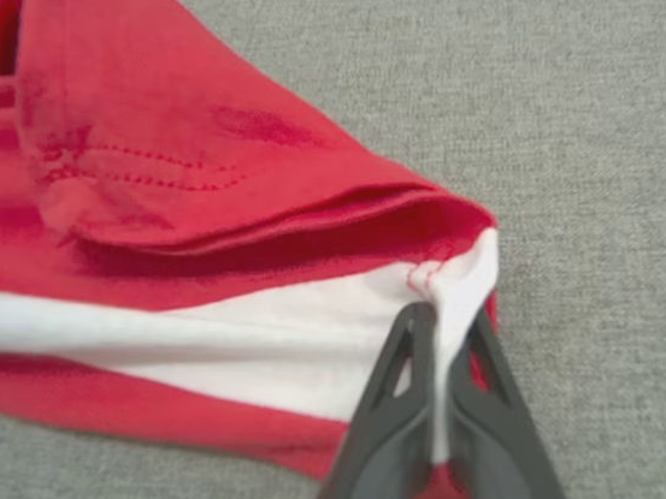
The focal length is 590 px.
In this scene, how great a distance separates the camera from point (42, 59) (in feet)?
0.45

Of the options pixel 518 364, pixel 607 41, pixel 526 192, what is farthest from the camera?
pixel 607 41

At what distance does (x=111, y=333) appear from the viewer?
0.12 meters

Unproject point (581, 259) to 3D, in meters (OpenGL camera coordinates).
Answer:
(0.052, -0.002, -0.118)

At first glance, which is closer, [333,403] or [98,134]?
[333,403]

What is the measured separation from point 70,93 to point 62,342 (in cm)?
5.2

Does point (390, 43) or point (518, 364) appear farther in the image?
point (390, 43)

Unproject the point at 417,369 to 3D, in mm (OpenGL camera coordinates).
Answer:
(12, -18, -85)

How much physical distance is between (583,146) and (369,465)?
0.10 meters

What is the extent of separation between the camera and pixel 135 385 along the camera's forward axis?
0.12 meters

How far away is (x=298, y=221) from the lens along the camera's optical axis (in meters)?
0.12

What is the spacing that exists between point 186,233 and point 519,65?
3.82 inches

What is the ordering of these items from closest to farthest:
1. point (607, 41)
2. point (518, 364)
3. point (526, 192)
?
1. point (518, 364)
2. point (526, 192)
3. point (607, 41)

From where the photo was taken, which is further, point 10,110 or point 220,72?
point 10,110

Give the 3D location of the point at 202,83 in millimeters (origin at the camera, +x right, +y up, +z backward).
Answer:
(-28, 36, -137)

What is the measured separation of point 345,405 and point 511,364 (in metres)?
0.03

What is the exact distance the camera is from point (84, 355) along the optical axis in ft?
0.42

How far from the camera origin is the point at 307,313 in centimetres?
11.8

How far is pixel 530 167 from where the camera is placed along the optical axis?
0.443 ft

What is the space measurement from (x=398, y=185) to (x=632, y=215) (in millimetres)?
53

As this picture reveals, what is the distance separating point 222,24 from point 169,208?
0.307 feet

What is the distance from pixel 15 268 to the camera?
14.3 cm

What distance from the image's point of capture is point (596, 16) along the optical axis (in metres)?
0.16
